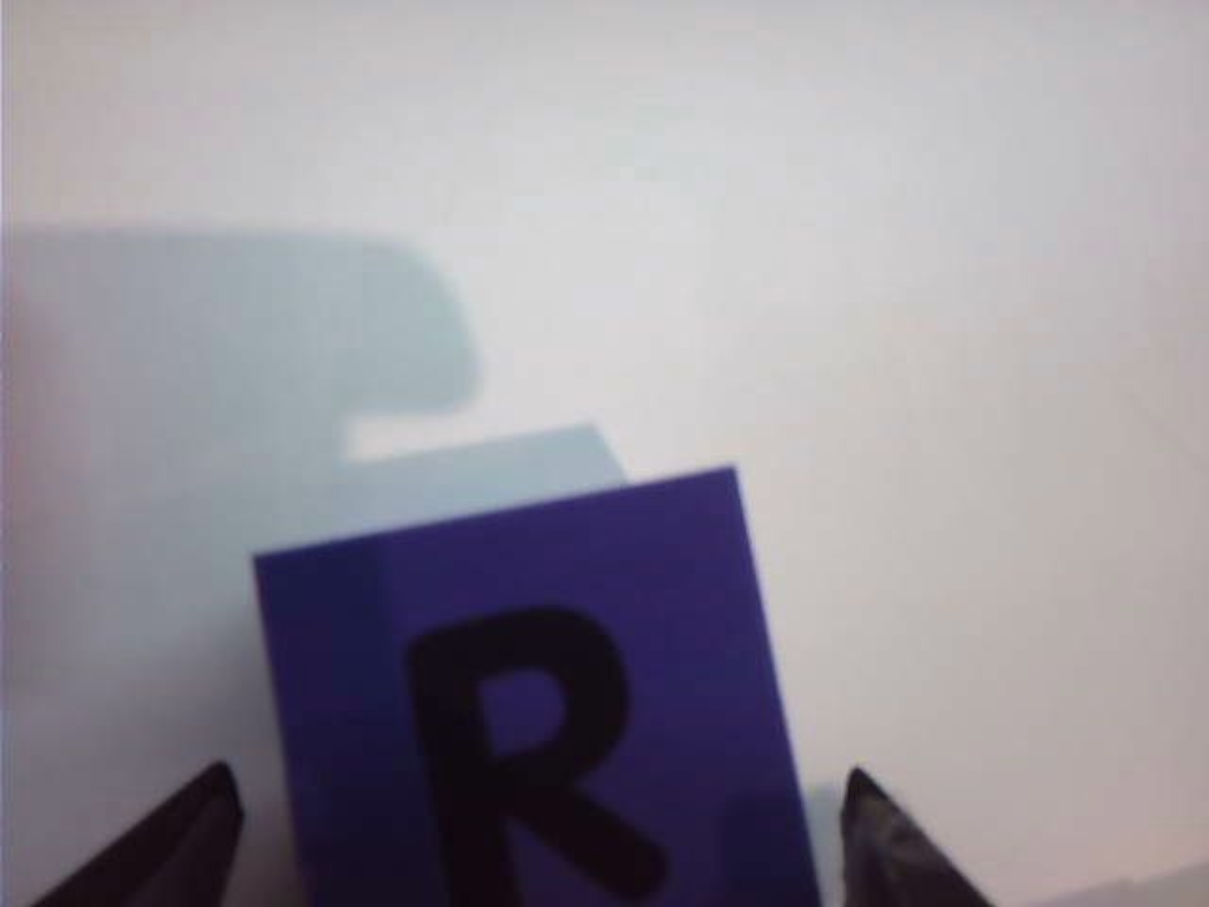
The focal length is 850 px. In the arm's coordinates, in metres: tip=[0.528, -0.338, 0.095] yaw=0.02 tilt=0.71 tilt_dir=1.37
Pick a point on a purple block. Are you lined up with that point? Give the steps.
Purple block: pixel (531, 703)
Where the gripper would land if it went straight down: (536, 799)
Offset right in the image ≈ -0.002 m
Offset up in the image ≈ 0.012 m
Image right, in the arm's axes = (cos(yaw), sin(yaw)) = (cos(0.02), sin(0.02)) = (1.000, 0.020)
Image up, in the arm's axes = (-sin(yaw), cos(yaw)) = (-0.020, 1.000)
Move = offset right · image right + offset up · image up = -0.002 · (1.000, 0.020) + 0.012 · (-0.020, 1.000) = (-0.002, 0.012) m
Goal = tip + move = (0.528, -0.338) + (-0.002, 0.012) = (0.526, -0.326) m
Length of the move = √((-0.002)² + 0.012²) = 0.012 m
Lined up (within 0.02 m)? 0.012 < 0.02, so yes
